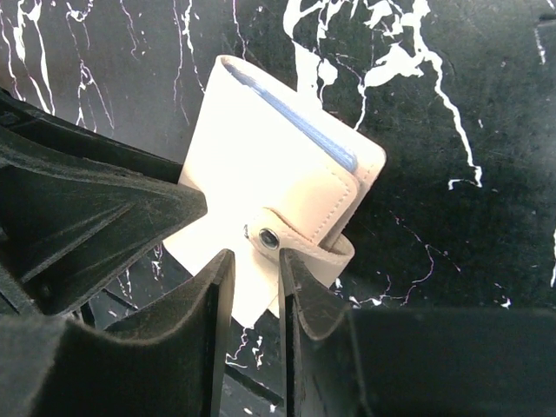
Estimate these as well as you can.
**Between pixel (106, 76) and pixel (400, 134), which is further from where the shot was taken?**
Pixel (106, 76).

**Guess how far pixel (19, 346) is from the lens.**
32 mm.

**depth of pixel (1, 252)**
120 mm.

